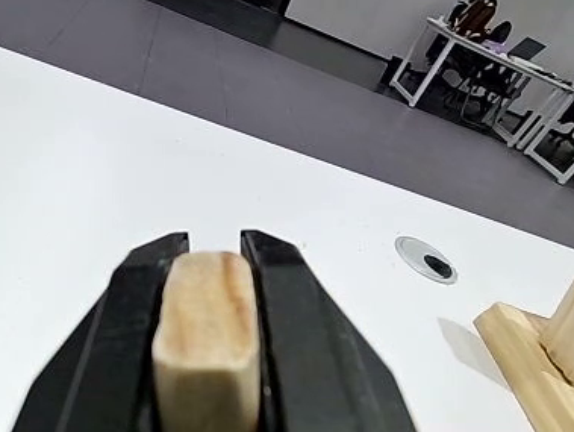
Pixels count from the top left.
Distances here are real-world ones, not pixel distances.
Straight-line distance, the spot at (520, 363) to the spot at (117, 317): 33.7 cm.
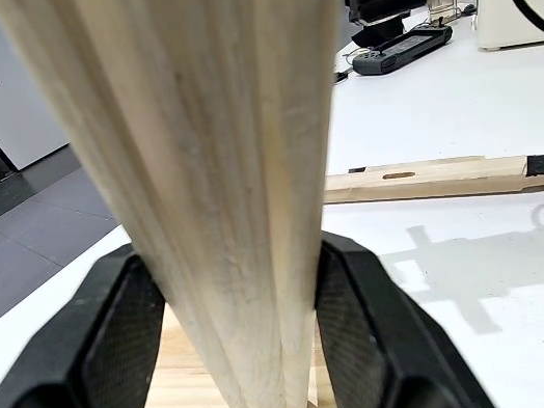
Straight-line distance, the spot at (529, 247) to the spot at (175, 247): 26.8 cm.
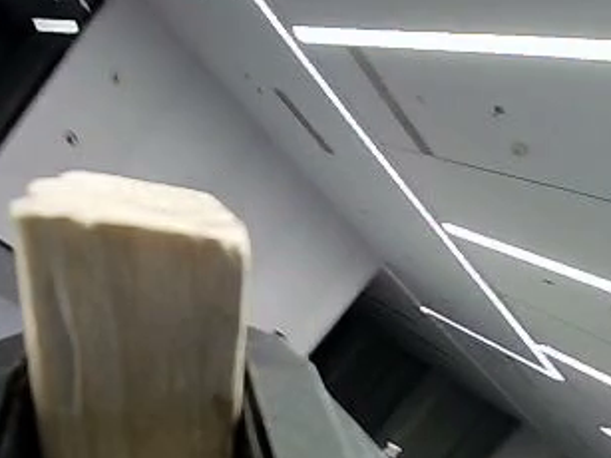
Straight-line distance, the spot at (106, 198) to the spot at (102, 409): 2.5 cm.
